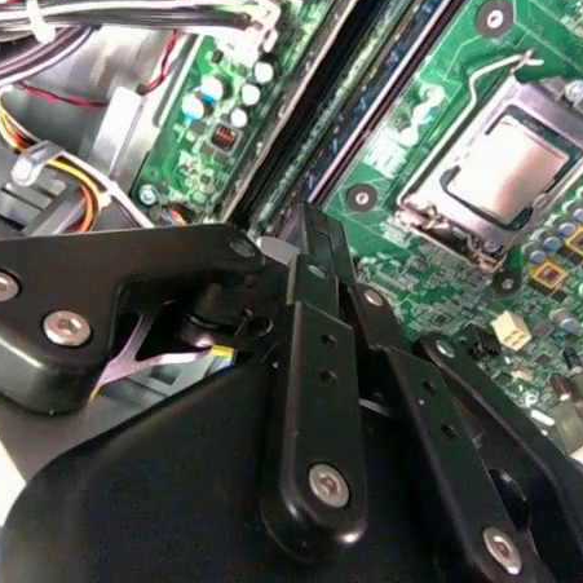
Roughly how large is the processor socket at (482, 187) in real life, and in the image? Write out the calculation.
Physical size: about 6.7 cm
Edge pixels: (435, 241), (562, 98)
Apparent size = sqrt((562 - 435)^2 + (241 - 98)^2) = 191 px
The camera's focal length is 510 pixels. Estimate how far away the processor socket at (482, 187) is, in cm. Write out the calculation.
Distance from the camera = focal length * physical size / apparent size = 510 * 6.7 / 191 = 17.9 cm
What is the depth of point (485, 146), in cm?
18.2
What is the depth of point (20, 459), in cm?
6.6
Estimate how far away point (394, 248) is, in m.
0.213
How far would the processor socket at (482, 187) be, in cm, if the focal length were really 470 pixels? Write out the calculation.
Distance from the camera = focal length * physical size / apparent size = 470 * 6.7 / 191 = 16.5 cm
